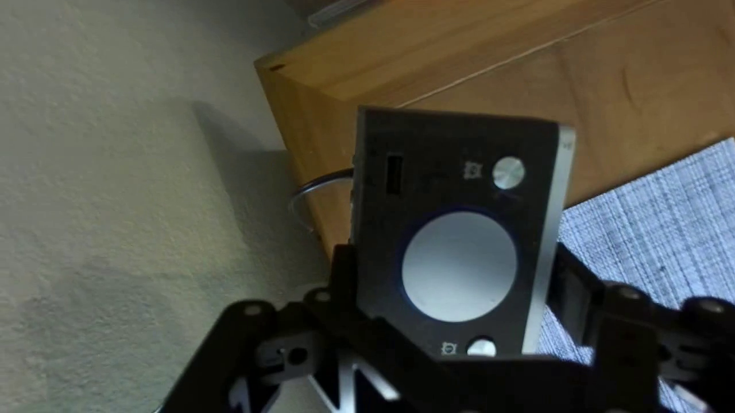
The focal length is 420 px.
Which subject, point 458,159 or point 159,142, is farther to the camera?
point 159,142

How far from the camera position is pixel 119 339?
24.4 centimetres

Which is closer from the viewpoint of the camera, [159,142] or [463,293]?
[463,293]

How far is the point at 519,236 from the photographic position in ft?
0.468

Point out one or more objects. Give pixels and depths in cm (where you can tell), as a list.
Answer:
- speaker [437, 143]: 13.6 cm
- thin cable [322, 181]

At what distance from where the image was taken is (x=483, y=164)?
0.448 feet

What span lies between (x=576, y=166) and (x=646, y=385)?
272 mm

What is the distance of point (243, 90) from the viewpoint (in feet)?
1.632

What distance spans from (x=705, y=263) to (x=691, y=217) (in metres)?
0.035

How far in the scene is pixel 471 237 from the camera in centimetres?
14.3

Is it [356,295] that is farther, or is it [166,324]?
[166,324]

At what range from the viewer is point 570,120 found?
0.316 m

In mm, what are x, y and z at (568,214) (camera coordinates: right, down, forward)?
(153, 4, 324)

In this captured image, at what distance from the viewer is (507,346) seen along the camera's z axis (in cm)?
15.4

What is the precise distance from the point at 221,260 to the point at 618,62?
344 mm

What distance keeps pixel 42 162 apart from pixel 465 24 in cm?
29.4

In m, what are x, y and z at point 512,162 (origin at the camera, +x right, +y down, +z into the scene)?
(0.046, -0.015, 0.136)

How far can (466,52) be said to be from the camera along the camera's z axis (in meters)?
0.325
